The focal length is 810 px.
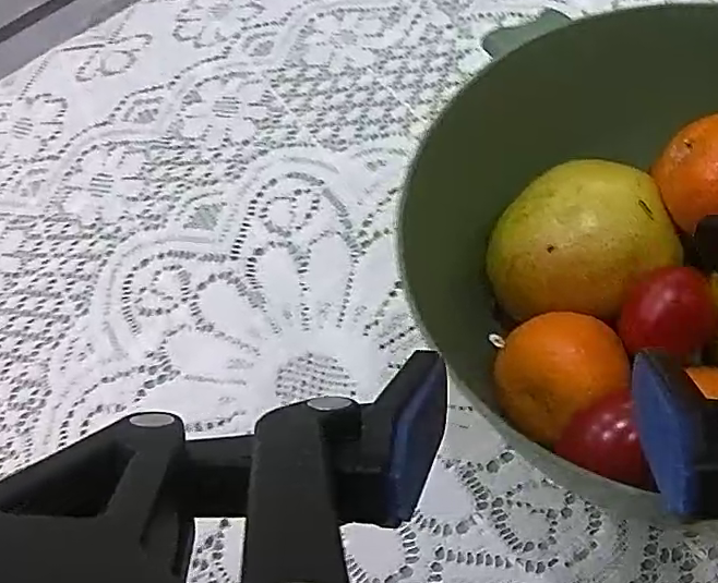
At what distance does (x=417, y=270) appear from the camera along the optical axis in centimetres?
24.0

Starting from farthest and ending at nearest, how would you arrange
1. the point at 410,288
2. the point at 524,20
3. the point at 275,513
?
the point at 524,20
the point at 410,288
the point at 275,513

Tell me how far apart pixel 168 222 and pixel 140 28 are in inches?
6.99

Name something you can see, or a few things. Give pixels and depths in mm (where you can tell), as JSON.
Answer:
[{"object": "lace cloth", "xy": [96, 157]}, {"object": "green bowl", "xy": [589, 80], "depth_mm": 287}]

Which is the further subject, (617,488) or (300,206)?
(300,206)

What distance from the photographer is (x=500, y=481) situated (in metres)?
0.274

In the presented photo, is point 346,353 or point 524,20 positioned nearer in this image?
point 346,353

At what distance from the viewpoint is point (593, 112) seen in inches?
11.51

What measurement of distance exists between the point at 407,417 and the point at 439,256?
143mm

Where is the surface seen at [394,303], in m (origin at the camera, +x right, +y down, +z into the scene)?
(0.014, 0.005, 0.326)

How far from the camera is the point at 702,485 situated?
3.79 inches

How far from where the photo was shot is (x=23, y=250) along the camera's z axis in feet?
1.294

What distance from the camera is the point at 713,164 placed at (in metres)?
0.238

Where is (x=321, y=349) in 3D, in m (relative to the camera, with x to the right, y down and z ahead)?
(-0.015, 0.023, 0.319)

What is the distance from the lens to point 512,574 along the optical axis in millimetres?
253

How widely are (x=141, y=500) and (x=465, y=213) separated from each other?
205 millimetres

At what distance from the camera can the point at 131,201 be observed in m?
0.396

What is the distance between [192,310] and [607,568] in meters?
0.198
